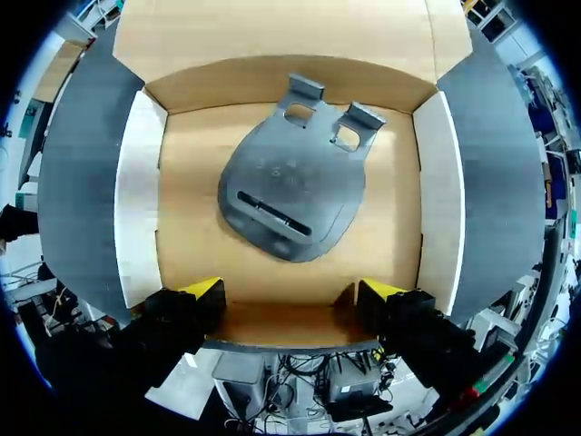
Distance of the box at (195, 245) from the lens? 111 mm
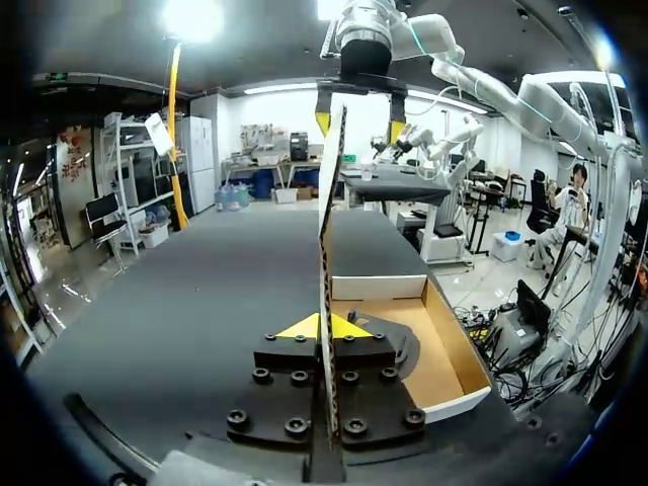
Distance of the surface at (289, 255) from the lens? 430 mm
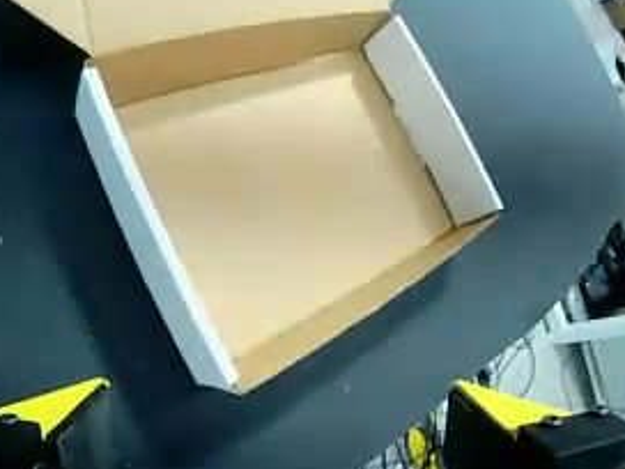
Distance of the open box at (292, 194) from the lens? 250 mm
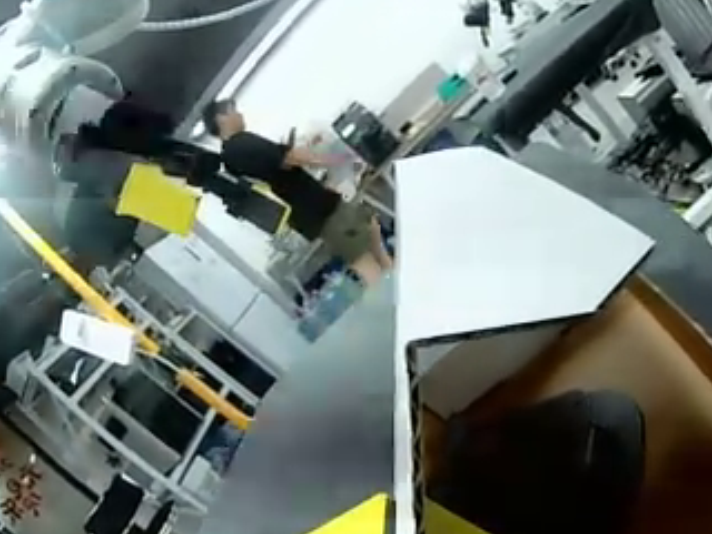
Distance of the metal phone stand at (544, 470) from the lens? 167 mm
